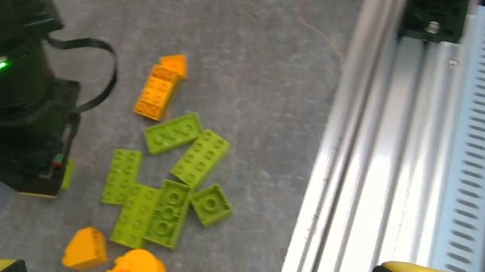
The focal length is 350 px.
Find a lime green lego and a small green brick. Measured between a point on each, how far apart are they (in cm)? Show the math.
Lime green lego: at (125, 163), depth ≈ 39.8 cm
Small green brick: at (167, 136), depth ≈ 40.5 cm
Difference in the image plane ≈ 5.6 cm
Depth difference = 40.5 − 39.8 = 0.7 cm
Distance = √(difference in the image plane² + depth difference²) = √(5.6² + 0.7²) = 5.6 cm
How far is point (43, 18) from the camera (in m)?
0.222
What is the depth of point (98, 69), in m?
0.475
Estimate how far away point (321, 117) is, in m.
0.398
